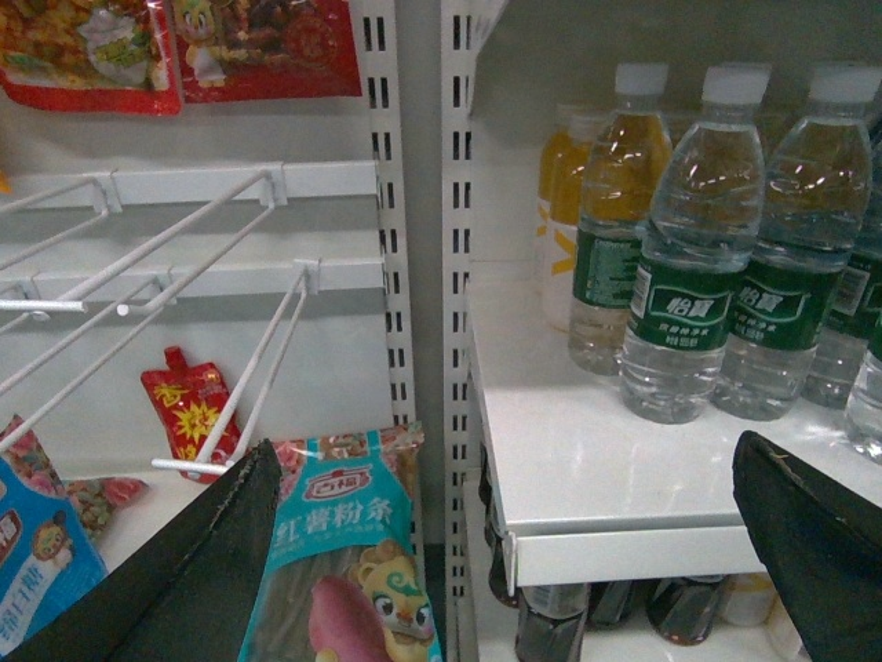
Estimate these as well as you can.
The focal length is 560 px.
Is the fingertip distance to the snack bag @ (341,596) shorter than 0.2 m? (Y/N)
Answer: N.
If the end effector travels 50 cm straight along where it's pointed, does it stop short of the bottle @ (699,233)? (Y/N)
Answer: N.
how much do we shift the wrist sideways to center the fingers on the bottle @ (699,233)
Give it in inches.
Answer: right by 5.4
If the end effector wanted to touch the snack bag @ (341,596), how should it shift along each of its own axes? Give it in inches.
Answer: left by 4.3; down by 14.5; forward by 9.1
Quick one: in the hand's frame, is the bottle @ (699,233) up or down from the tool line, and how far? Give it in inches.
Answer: down by 1.5
